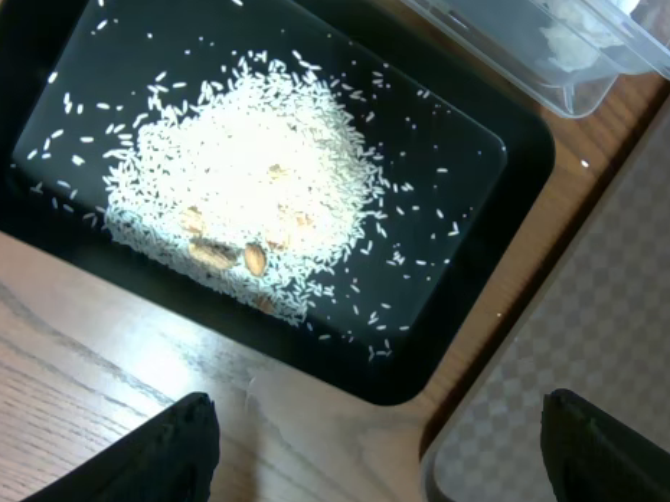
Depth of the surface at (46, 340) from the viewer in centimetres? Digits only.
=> 28.7
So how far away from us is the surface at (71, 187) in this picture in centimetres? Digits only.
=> 27.1
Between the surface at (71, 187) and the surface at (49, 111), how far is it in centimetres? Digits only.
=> 4.1
